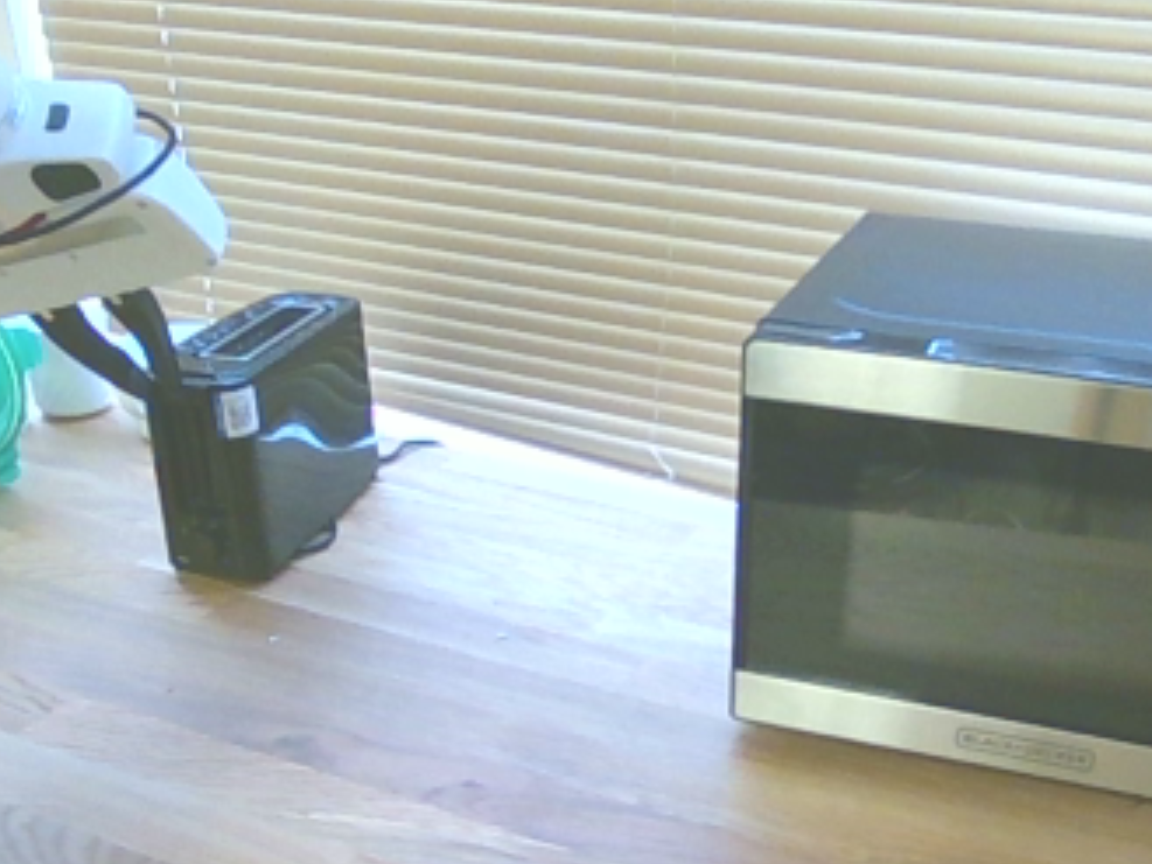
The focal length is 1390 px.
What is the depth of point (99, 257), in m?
0.780
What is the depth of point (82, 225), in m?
0.763
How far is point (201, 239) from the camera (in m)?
0.772
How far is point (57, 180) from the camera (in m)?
0.716
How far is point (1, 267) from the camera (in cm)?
78.1
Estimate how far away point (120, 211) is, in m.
0.757
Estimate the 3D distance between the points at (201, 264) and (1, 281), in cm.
11.4
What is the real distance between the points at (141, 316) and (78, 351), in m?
0.053
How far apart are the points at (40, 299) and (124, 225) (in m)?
0.080
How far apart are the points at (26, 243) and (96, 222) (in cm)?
4.4
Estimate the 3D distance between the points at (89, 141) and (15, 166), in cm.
3.8
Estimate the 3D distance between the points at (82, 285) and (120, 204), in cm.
7.0
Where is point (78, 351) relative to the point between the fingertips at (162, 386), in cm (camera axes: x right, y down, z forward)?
-3.4, -1.3, -4.9
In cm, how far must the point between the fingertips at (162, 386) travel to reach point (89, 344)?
6.1
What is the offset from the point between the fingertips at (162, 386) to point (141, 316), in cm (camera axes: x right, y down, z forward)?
1.3, -2.9, -6.9
